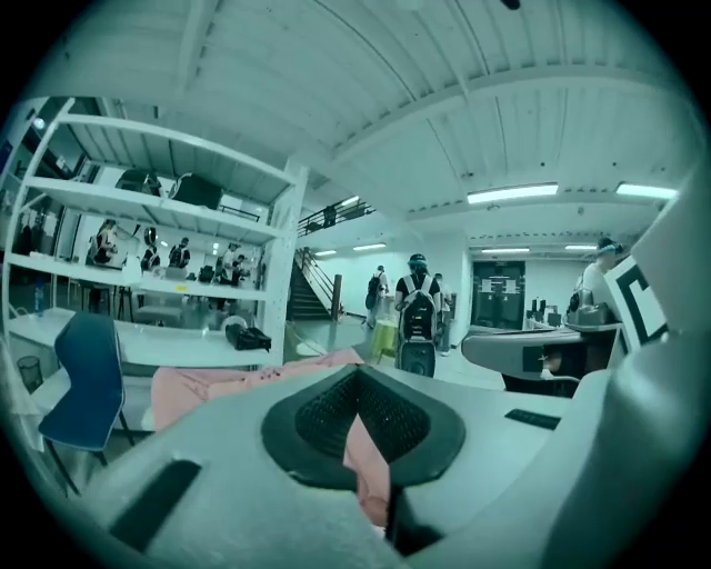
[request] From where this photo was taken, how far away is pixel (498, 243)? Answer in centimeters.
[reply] 345.6 centimeters.
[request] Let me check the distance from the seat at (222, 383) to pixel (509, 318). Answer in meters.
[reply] 6.844 meters.
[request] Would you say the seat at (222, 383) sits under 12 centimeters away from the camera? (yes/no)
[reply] No.
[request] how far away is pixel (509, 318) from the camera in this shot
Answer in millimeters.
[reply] 4368 millimeters.
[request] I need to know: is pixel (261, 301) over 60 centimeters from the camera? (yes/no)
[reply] Yes.
